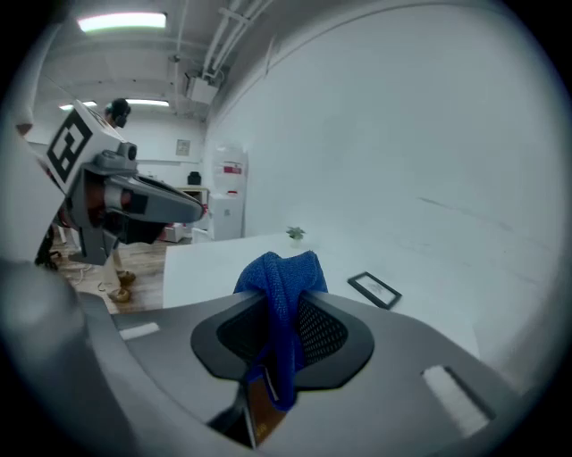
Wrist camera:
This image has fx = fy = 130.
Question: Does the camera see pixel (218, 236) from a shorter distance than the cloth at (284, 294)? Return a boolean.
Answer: False

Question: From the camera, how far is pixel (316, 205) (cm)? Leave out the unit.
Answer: 63.7

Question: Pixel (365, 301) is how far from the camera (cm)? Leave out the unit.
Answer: 31.5

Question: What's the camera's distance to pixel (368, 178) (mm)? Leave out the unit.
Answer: 439

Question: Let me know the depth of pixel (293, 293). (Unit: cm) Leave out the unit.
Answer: 9.2

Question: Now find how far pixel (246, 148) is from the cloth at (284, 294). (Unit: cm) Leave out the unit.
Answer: 145.9

